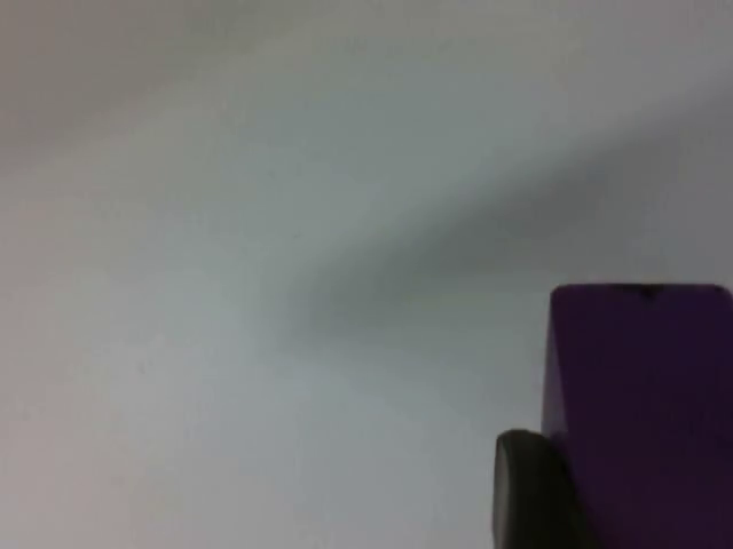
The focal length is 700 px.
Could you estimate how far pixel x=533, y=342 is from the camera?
17.3 cm
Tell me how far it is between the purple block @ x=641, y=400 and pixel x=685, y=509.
1.6 cm
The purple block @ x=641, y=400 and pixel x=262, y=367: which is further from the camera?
pixel x=262, y=367
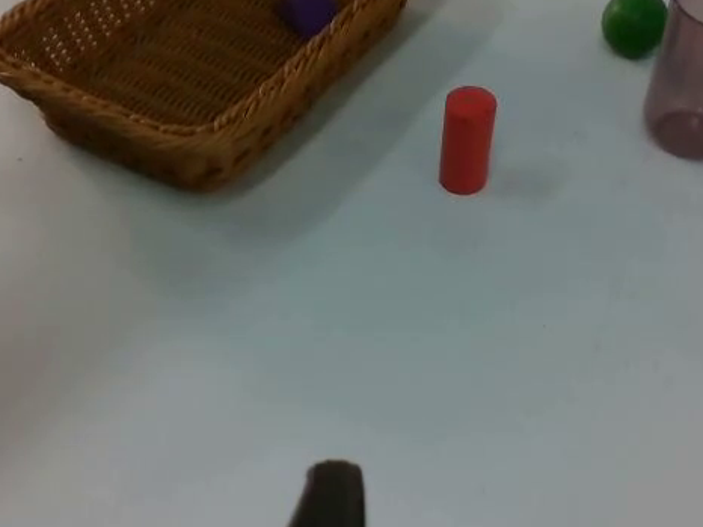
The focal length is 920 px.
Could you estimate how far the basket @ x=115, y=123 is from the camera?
51.1 cm
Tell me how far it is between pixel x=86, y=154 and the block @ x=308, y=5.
18.6 cm
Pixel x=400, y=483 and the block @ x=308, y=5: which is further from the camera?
the block @ x=308, y=5
